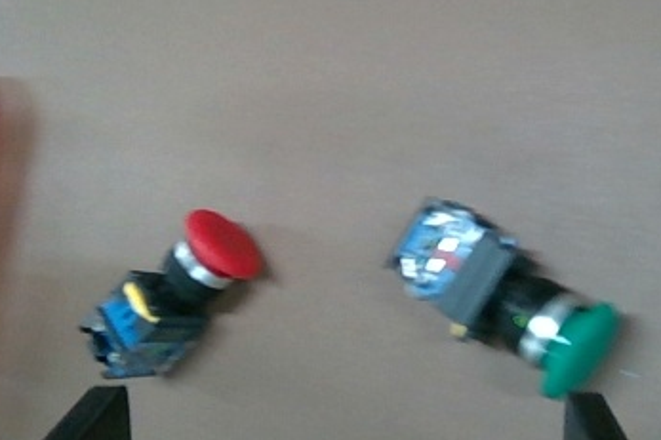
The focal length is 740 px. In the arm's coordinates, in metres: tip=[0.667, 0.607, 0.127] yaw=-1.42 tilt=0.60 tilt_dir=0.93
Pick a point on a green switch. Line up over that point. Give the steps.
Green switch: pixel (522, 317)
Where the gripper would land: (520, 386)
Gap right in the image ≈ 0.011 m
Gap up in the image ≈ 0.023 m
Image right, in the arm's axes = (cos(yaw), sin(yaw)) = (cos(-1.42), sin(-1.42)) = (0.150, -0.989)
Image up, in the arm's axes = (-sin(yaw), cos(yaw)) = (0.989, 0.150)
Move = gap right * image right + gap up * image up = 0.011 * (0.150, -0.989) + 0.023 * (0.989, 0.150) = (0.024, -0.007) m
Target = tip + move = (0.667, 0.607) + (0.024, -0.007) = (0.691, 0.600) m
Distance to move = sqrt(0.024^2 + (-0.007)^2) = 0.025 m
Already lined up (within 0.02 m)? 0.025 >= 0.02, so no
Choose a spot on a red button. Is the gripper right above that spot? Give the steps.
Red button: pixel (180, 279)
Where the gripper would land: (520, 386)
Gap right in the image ≈ -0.138 m
Gap up in the image ≈ 0.045 m
Image right, in the arm's axes = (cos(yaw), sin(yaw)) = (cos(-1.42), sin(-1.42)) = (0.150, -0.989)
Image up, in the arm's axes = (-sin(yaw), cos(yaw)) = (0.989, 0.150)
Move = gap right * image right + gap up * image up = -0.138 * (0.150, -0.989) + 0.045 * (0.989, 0.150) = (0.024, 0.143) m
Target = tip + move = (0.667, 0.607) + (0.024, 0.143) = (0.691, 0.750) m
Distance to move = sqrt(0.024^2 + 0.143^2) = 0.145 m
Lined up (within 0.02 m)? 0.145 >= 0.02, so no
